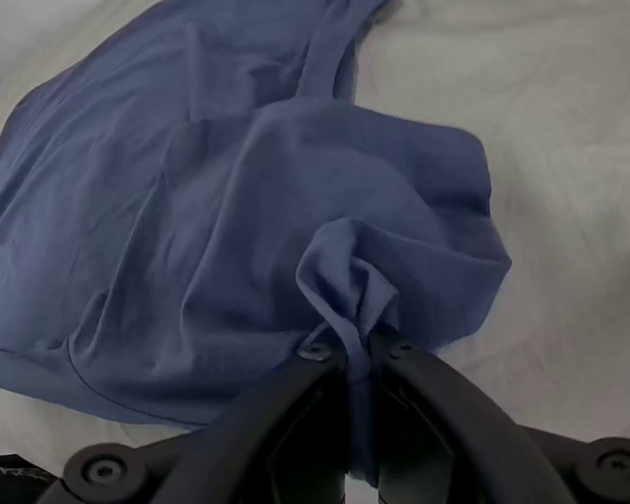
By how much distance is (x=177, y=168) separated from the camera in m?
0.200

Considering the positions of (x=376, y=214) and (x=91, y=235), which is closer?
(x=376, y=214)

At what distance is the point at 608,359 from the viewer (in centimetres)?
9.5

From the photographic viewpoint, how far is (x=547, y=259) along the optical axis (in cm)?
11.5

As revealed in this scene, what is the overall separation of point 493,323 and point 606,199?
0.225 feet

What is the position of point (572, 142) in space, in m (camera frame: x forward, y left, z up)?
(0.119, -0.112, 0.043)

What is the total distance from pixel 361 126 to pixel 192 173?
0.112 meters

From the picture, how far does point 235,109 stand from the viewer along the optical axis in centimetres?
20.6

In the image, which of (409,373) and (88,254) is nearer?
(409,373)

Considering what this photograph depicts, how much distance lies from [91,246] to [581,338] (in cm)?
27.8

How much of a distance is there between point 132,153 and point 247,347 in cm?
18.1

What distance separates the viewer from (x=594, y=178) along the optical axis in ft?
0.363

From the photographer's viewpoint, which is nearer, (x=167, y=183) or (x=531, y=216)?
(x=531, y=216)

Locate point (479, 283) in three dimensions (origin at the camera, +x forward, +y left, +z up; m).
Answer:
(0.118, -0.059, -0.013)

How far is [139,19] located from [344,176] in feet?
1.402

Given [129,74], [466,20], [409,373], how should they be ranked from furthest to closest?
[129,74]
[466,20]
[409,373]

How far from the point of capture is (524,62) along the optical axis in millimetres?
142

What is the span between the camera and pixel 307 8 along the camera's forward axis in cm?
22.5

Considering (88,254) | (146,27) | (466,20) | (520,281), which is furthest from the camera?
(146,27)

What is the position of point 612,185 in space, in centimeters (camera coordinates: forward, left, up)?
(10.6, -12.0, 2.1)

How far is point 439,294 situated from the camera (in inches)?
4.71

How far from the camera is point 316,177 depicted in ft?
0.460

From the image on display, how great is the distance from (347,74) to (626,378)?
206 millimetres
